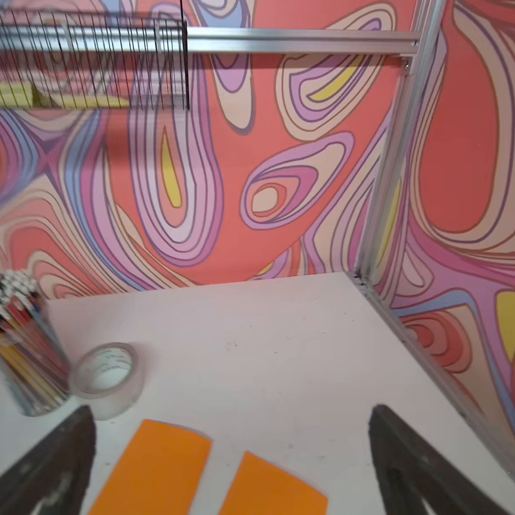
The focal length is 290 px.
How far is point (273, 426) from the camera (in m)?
0.409
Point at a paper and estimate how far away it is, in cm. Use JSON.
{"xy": [153, 481], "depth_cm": 35.1}
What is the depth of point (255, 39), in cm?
46.8
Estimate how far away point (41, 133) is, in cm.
52.2
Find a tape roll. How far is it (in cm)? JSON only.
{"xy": [107, 374], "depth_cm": 46.7}
